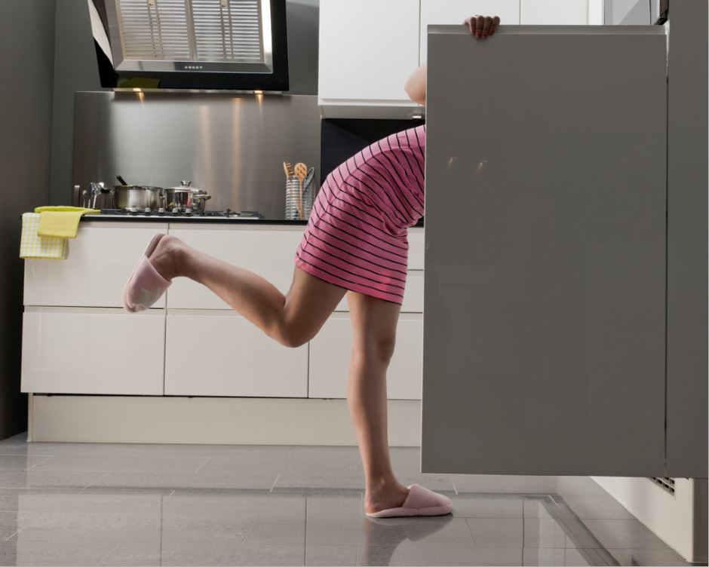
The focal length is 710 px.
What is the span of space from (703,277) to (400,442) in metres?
1.75

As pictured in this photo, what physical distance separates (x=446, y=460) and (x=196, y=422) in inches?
69.6

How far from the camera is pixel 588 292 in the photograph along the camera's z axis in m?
1.23

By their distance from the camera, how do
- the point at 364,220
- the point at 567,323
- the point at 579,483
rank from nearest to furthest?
the point at 567,323
the point at 364,220
the point at 579,483

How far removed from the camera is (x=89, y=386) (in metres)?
2.79

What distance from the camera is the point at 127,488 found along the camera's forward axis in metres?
2.01

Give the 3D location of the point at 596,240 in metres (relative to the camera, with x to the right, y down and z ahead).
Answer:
(0.42, -0.08, 1.23)

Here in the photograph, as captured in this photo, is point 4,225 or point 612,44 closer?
point 612,44

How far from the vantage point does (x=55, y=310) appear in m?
2.80

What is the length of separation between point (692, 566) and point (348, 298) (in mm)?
958

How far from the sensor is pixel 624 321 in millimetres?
1232

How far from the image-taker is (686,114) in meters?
1.24

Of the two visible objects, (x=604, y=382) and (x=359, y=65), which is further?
(x=359, y=65)

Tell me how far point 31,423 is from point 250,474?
3.65 feet

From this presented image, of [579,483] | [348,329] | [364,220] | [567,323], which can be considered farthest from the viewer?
[348,329]

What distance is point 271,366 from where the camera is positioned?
2.79m

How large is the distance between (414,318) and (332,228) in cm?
127

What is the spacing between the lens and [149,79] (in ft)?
11.4

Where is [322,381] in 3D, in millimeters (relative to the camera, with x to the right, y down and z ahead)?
(-126, 388, 2795)

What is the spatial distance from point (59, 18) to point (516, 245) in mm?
3183

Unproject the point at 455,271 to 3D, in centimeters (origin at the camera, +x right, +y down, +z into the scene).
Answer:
(17, -2, 123)

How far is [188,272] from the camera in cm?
168

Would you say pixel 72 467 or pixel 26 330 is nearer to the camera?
pixel 72 467
